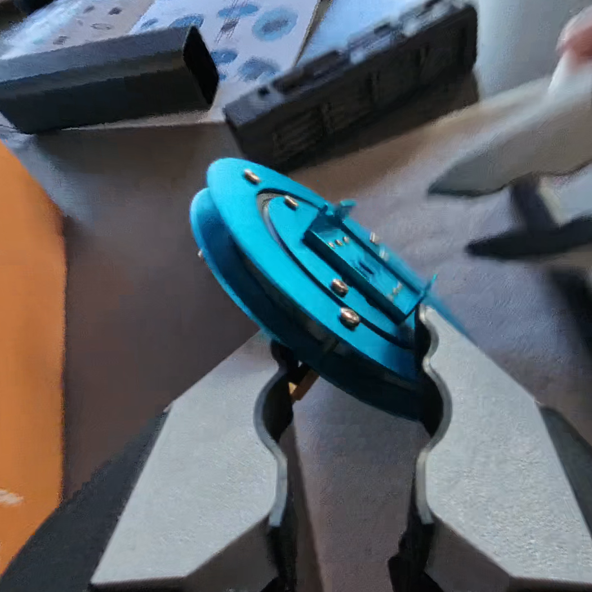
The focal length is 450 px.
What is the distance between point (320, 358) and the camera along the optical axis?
115mm

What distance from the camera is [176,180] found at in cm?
34.9

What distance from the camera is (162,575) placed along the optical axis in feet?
0.204

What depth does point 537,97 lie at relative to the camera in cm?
27.6

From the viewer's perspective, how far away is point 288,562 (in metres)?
0.163

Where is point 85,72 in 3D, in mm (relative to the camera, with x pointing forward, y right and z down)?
(392, -149, -159)

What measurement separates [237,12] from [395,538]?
0.463 meters

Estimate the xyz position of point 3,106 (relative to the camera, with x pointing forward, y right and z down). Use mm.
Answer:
(428, -225, -144)

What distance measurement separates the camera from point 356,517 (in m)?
0.167

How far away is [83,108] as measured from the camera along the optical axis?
16.36 inches

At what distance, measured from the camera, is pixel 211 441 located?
0.086 m

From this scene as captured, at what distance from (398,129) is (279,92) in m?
0.077

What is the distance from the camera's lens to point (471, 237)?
22.9cm

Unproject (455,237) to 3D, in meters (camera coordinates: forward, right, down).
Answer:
(0.232, 0.086, -0.028)
